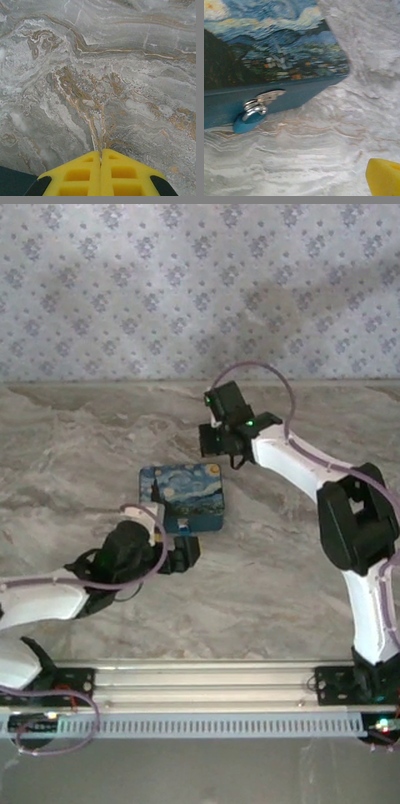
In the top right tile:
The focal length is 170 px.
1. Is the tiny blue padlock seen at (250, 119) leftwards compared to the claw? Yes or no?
yes
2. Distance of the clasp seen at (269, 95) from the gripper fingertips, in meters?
The gap is 0.049 m.
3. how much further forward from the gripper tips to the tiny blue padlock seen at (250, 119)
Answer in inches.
Roughly 2.0 in ahead of the tips.
